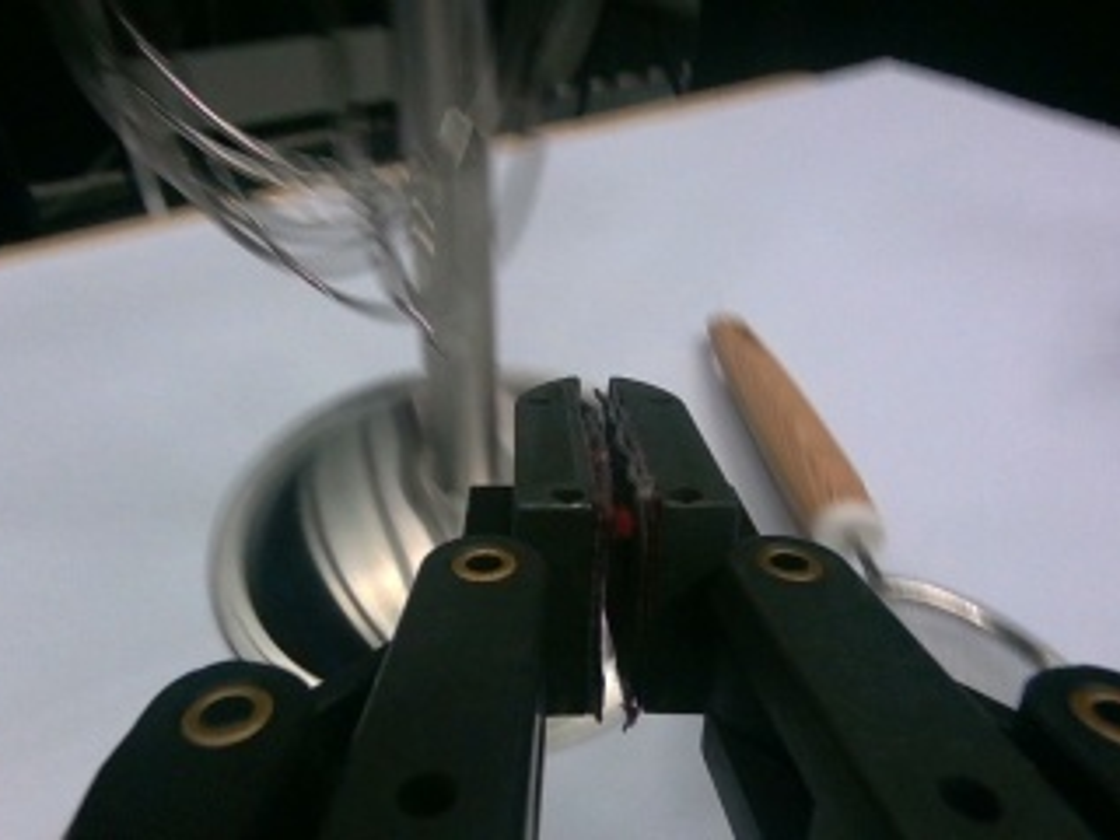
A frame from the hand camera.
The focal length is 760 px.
The camera is separated from the scoop by 19.4 cm.
The wooden handle has a width of 2.1 cm.
The depth of the wooden handle is 21.9 cm.
The distance separating the scoop at (988, 652) and the wooden handle at (813, 470) is roughly 6.3 cm.
